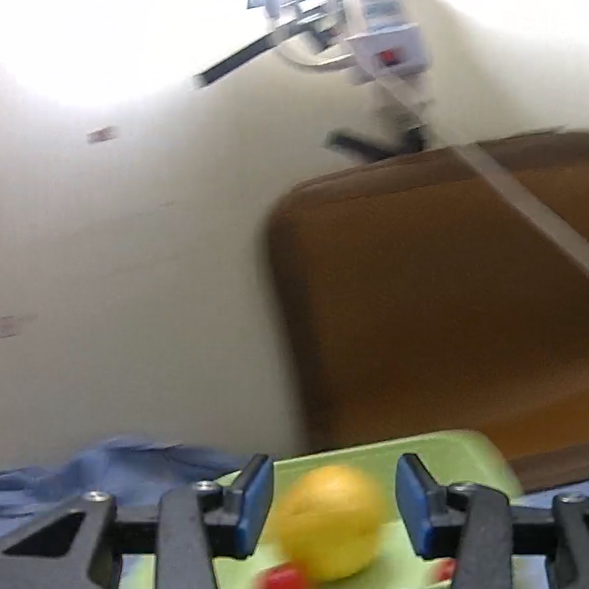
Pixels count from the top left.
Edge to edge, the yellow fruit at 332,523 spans 6.3cm.
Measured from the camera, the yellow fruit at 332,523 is 23.7cm away.
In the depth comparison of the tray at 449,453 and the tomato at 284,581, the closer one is the tomato.
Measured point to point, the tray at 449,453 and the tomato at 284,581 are 13.8cm apart.
